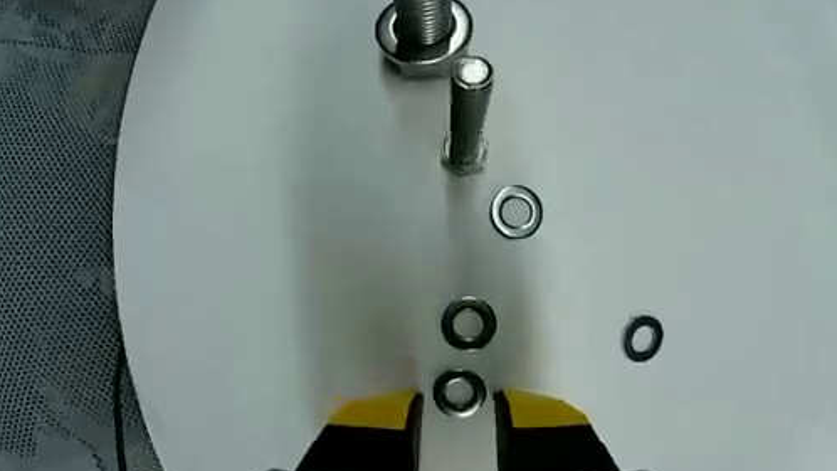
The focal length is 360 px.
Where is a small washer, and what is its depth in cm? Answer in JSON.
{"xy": [513, 192], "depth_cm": 12.7}
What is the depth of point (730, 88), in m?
0.130
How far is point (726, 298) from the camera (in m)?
0.122
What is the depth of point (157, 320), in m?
0.127
